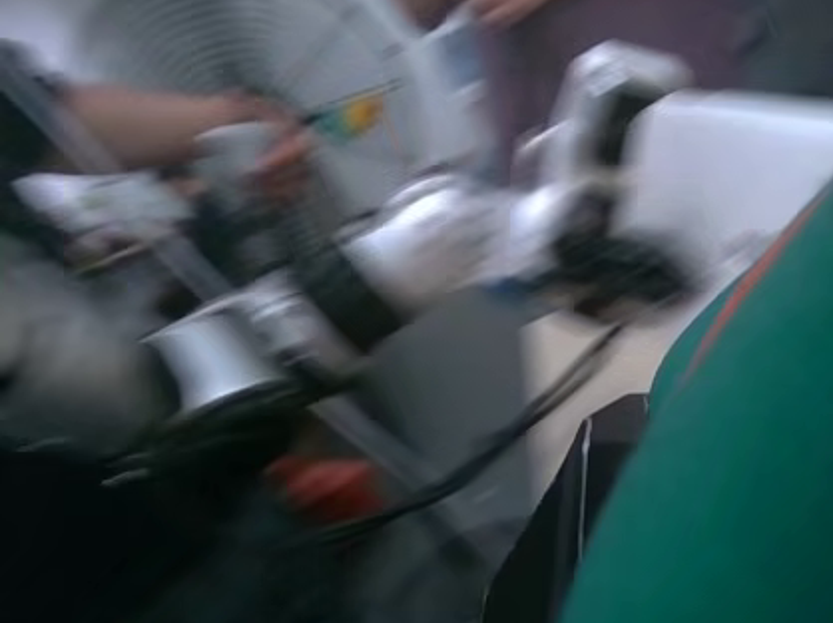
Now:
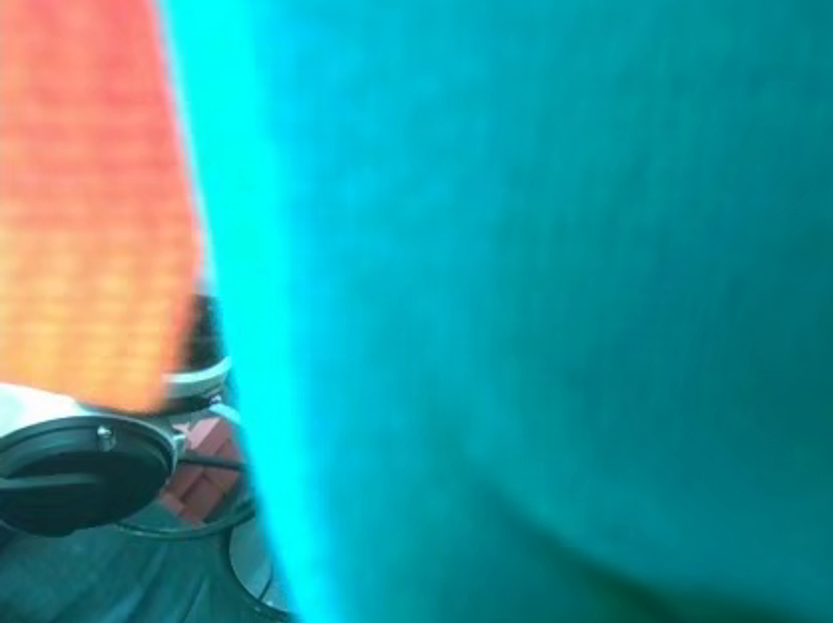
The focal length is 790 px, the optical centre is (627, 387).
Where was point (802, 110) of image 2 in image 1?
out of view
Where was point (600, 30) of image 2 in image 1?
out of view
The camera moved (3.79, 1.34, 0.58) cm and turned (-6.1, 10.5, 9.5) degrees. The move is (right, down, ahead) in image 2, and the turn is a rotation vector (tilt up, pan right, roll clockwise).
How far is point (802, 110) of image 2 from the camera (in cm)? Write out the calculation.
In image 1: out of view, so can't triangulate
Estimated depth ≈ 4.5 cm
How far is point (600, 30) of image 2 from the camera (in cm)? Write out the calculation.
In image 1: out of view, so can't triangulate
Estimated depth ≈ 4.6 cm
